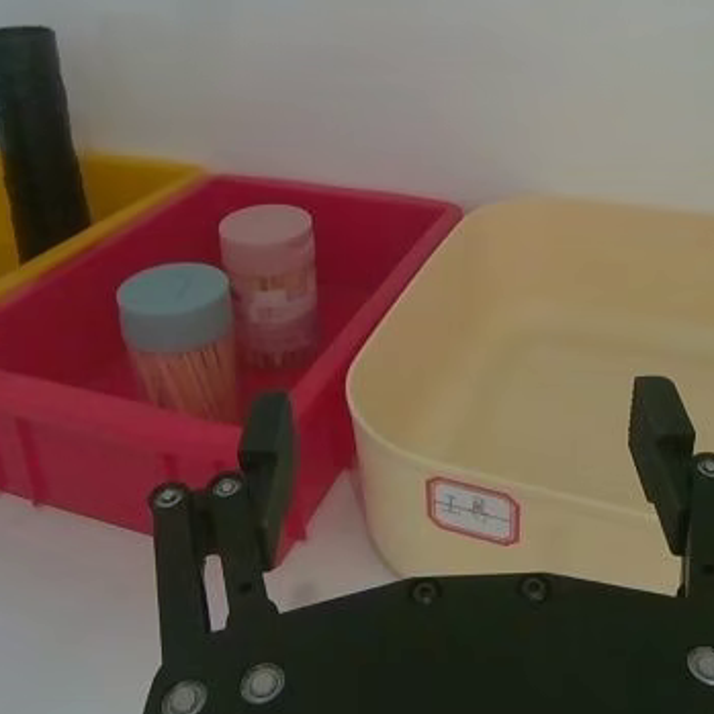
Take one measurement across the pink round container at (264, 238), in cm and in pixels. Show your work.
Actual size ~ 8.8 cm
Opposite edges: (263, 205), (278, 366)
Apparent size = sqrt((278 - 263)**2 + (366 - 205)**2) = 162 px
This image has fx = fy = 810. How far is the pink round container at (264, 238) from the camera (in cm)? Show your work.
Distance = focal length * actual size / apparent size = 810 * 8.8 / 162 = 44.0 cm
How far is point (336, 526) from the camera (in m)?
0.341
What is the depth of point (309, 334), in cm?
44.5
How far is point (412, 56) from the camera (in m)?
0.470
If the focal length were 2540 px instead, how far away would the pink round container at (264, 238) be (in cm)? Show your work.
Distance = focal length * actual size / apparent size = 2540 * 8.8 / 162 = 138.0 cm
